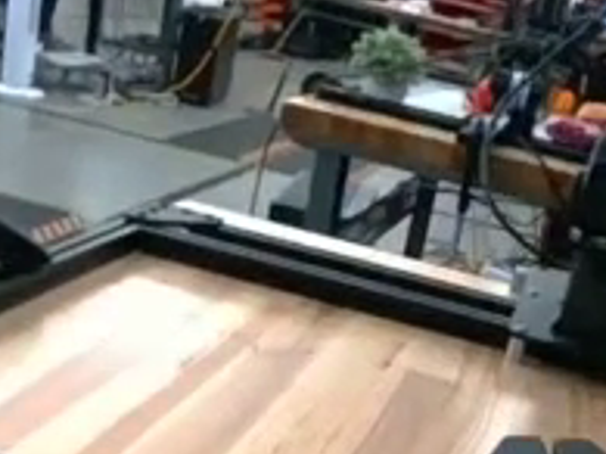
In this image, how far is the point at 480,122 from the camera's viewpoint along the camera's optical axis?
5.695 ft

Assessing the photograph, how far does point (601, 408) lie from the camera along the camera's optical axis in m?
0.66

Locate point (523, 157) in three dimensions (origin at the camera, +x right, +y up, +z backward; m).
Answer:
(0.379, 0.118, -1.693)

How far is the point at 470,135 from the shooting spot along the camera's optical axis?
1.70m

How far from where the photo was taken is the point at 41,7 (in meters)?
5.47

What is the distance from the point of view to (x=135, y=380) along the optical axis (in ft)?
1.93

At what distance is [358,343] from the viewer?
70.2 cm

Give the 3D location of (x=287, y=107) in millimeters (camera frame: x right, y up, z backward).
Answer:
(-18, 204, -1803)

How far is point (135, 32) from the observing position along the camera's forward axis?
5929 millimetres

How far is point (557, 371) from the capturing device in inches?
27.91

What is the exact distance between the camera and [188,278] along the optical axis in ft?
2.54
